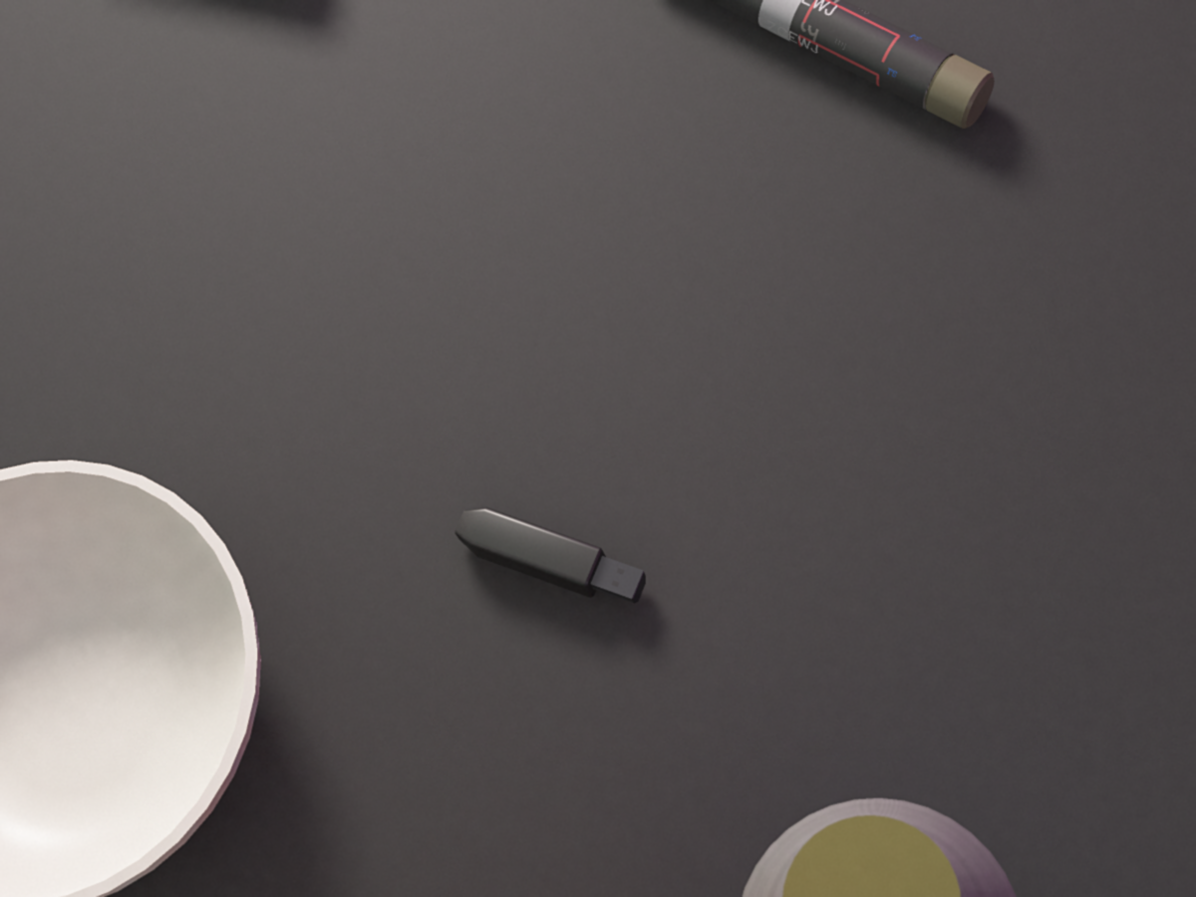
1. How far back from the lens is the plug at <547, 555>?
54.7 cm
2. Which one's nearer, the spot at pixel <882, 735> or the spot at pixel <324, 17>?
the spot at pixel <882, 735>
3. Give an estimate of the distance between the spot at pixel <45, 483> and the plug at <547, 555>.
13.3 cm
